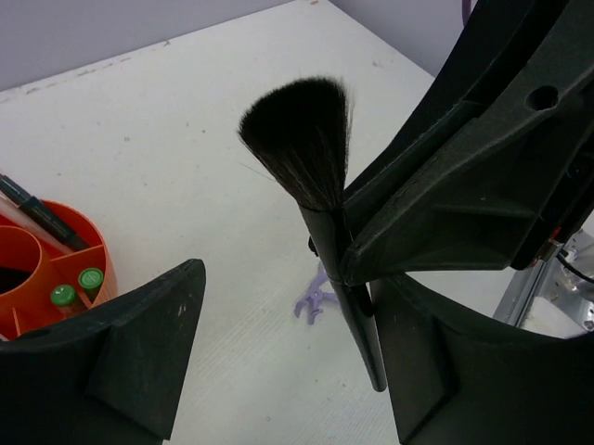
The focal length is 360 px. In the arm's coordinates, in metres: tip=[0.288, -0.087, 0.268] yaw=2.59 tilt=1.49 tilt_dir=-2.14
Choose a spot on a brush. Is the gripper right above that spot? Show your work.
Brush: pixel (304, 139)
Going straight down, the gripper lands at: (229, 391)
Error right in the image ≈ -0.012 m (measured in the arm's xy plane; from this camera angle, the point appears right of the landing spot)
Error up in the image ≈ -0.012 m (measured in the arm's xy plane; from this camera angle, the point appears above the landing spot)
Image right, in the arm's axes = (cos(yaw), sin(yaw)) = (cos(2.59), sin(2.59)) = (-0.852, 0.524)
Image up, in the arm's axes = (-sin(yaw), cos(yaw)) = (-0.524, -0.852)
Move = error right × image right + error up × image up = -0.012 × (-0.852, 0.524) + (-0.012) × (-0.524, -0.852) = (0.017, 0.004) m
New position = tip + move = (0.288, -0.087) + (0.017, 0.004) = (0.305, -0.083) m
Distance to move = √(0.017² + 0.004²) = 0.017 m
Lined up (within 0.02 m)? 0.017 < 0.02, so yes
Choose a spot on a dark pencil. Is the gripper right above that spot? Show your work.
Dark pencil: pixel (37, 211)
Going straight down, the gripper lands at: (229, 391)
Error right in the image ≈ -0.190 m
Error up in the image ≈ 0.120 m
Image right, in the arm's axes = (cos(yaw), sin(yaw)) = (cos(2.59), sin(2.59)) = (-0.852, 0.524)
Image up, in the arm's axes = (-sin(yaw), cos(yaw)) = (-0.524, -0.852)
Move = error right × image right + error up × image up = -0.190 × (-0.852, 0.524) + 0.120 × (-0.524, -0.852) = (0.099, -0.202) m
New position = tip + move = (0.288, -0.087) + (0.099, -0.202) = (0.387, -0.289) m
Distance to move = √(0.099² + (-0.202)²) = 0.225 m
Lined up (within 0.02 m)? 0.225 ≥ 0.02, so no
